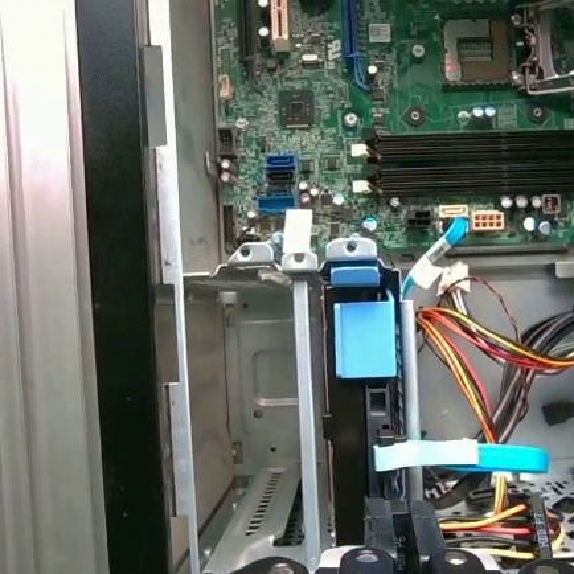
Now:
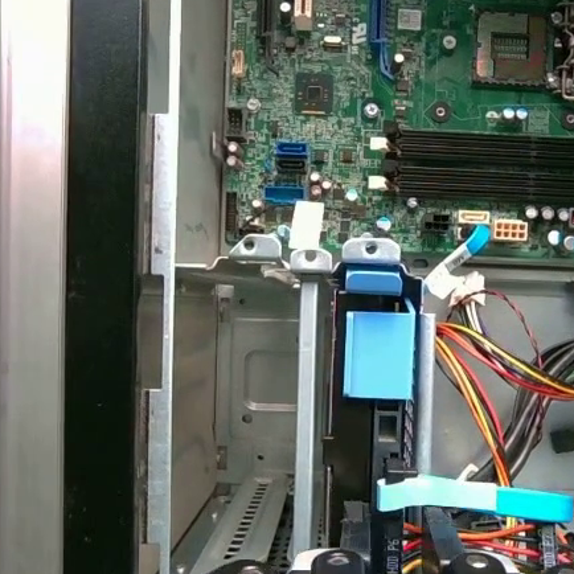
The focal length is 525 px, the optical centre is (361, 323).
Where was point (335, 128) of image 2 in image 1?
[318, 139]
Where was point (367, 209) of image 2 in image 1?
[353, 211]
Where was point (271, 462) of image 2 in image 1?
[283, 453]
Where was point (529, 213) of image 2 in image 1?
[504, 203]
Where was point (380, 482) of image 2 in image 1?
[374, 447]
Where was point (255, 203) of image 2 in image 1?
[250, 213]
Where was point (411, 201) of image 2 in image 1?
[394, 201]
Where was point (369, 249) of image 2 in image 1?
[349, 247]
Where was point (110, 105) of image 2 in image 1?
[117, 142]
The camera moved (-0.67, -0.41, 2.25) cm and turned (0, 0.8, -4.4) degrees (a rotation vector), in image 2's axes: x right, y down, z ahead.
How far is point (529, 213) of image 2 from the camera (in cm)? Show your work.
Same point in image 1: (504, 203)
Lens distortion: small
Corrected for the turn = (504, 203) rotated by (0, -0.8, 4.4) degrees = (505, 214)
Shift in x = 505 - 529 = -24 px
Pixels from centre = 505 - 361 = 144 px
Depth = (focal length × move right - pixels from centre × move ahead) / shift = (525 × (-0.67) - 144 × 2.25) / (-24) = (-351.75 - 324) / (-24) = -675.75 / (-24) = 28.2 cm
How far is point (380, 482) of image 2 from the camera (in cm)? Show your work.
Same point in image 1: (374, 447)
Lens distortion: small
Corrected for the turn = (374, 447) rotated by (0, -0.8, 4.4) degrees = (357, 447)
Shift in y = 447 - 482 = -35 px
Pixels from centre = 447 - 323 = 124 px
Depth = (focal length × move down - pixels from centre × move ahead) / shift = (525 × (-0.41) - 124 × 2.25) / (-35) = (-215.25 - 279) / (-35) = -494.25 / (-35) = 14.1 cm
